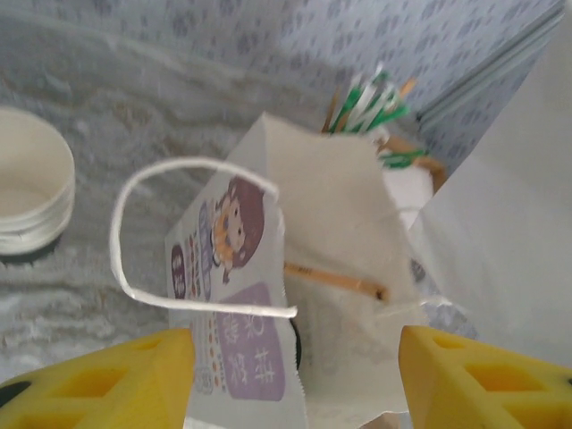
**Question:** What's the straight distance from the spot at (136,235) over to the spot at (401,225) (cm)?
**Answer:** 32.5

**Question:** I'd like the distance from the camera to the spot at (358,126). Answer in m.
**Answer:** 0.491

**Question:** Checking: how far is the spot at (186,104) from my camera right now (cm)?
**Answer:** 55.7

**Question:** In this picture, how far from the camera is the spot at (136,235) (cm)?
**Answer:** 44.0

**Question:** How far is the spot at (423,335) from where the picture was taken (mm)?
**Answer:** 82

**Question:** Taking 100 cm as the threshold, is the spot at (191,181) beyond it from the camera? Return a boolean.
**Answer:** False

